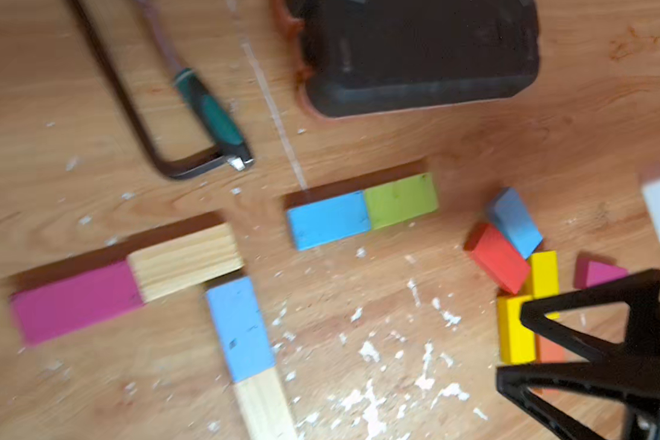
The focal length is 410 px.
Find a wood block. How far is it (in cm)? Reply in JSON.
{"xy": [193, 258], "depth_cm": 25.4}
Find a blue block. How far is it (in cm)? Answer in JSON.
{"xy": [237, 318], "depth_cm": 26.4}
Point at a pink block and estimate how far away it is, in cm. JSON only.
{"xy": [80, 301], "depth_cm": 22.9}
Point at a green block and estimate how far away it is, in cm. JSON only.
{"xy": [398, 200], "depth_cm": 31.3}
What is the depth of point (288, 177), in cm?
29.2
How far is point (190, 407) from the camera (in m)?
0.27
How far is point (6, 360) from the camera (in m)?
0.23
